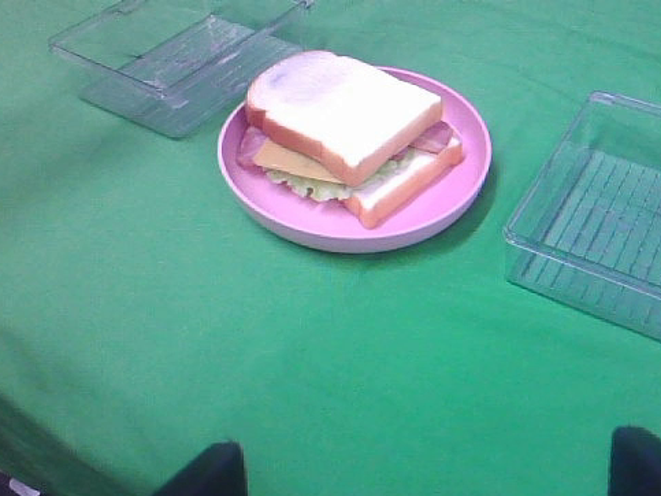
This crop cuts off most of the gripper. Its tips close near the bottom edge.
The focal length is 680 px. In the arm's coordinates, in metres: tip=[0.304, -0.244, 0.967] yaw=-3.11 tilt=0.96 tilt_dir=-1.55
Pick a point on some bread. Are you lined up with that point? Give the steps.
Bread: pixel (331, 108)
Where the gripper would land if it went straight down: below the image
Error right in the image ≈ -0.051 m
Error up in the image ≈ 0.366 m
Image right, in the arm's axes = (cos(yaw), sin(yaw)) = (cos(-3.11), sin(-3.11)) = (-1.000, -0.032)
Image up, in the arm's axes = (-sin(yaw), cos(yaw)) = (0.032, -1.000)
Move = error right × image right + error up × image up = -0.051 × (-1.000, -0.032) + 0.366 × (0.032, -1.000) = (0.063, -0.364) m
Goal = tip + move = (0.304, -0.244) + (0.063, -0.364) = (0.367, -0.608) m
Length of the move = √(0.063² + (-0.364)²) = 0.369 m
Lined up (within 0.02 m)? 0.369 ≥ 0.02, so no
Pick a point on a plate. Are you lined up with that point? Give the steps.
Plate: pixel (326, 226)
Where the gripper would land if it went straight down: below the image
Error right in the image ≈ -0.052 m
Error up in the image ≈ 0.276 m
Image right, in the arm's axes = (cos(yaw), sin(yaw)) = (cos(-3.11), sin(-3.11)) = (-1.000, -0.032)
Image up, in the arm's axes = (-sin(yaw), cos(yaw)) = (0.032, -1.000)
Move = error right × image right + error up × image up = -0.052 × (-1.000, -0.032) + 0.276 × (0.032, -1.000) = (0.061, -0.274) m
Goal = tip + move = (0.304, -0.244) + (0.061, -0.274) = (0.365, -0.518) m
Length of the move = √(0.061² + (-0.274)²) = 0.281 m
Lined up (within 0.02 m)? 0.281 ≥ 0.02, so no
